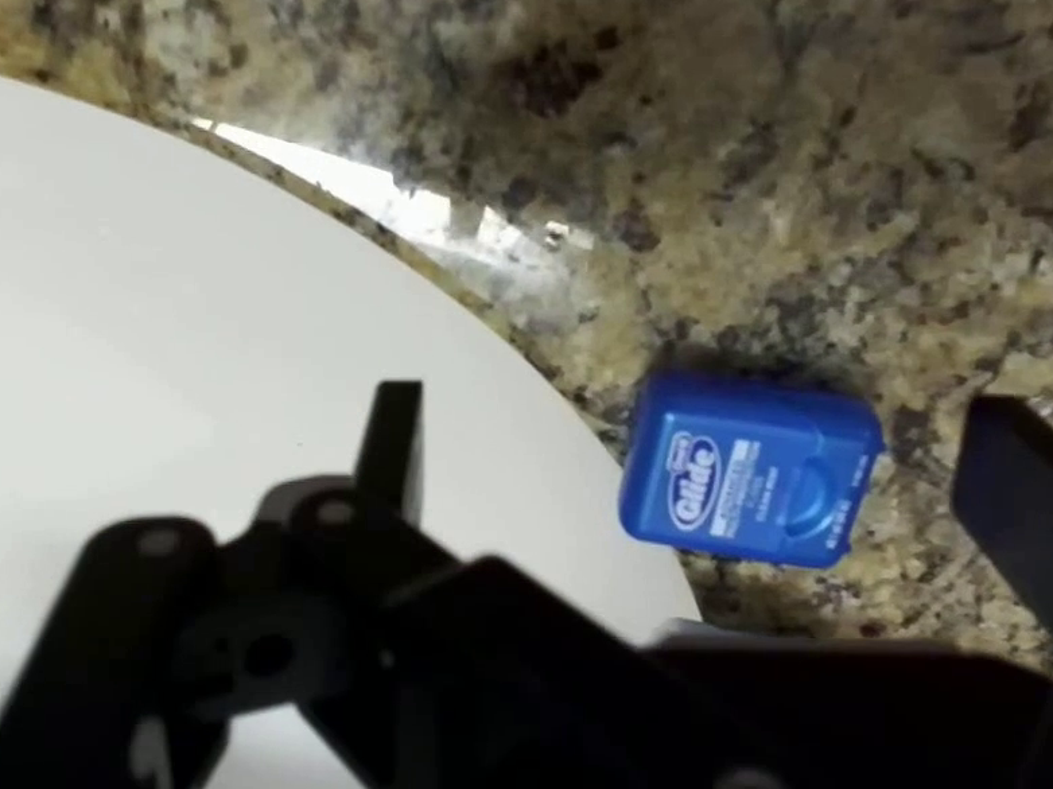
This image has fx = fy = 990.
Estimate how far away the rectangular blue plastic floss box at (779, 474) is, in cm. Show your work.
Real span ≈ 5.1 cm
Endpoints: (629, 451), (866, 488)
Span in the image = √((866 - 629)² + (488 - 451)²) = 240 px
Depth = focal length · real span / span in the image = 990 · 5.1 / 240 = 21.0 cm
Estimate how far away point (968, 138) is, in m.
0.197
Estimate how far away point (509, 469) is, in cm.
24.1
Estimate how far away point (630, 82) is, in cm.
19.5
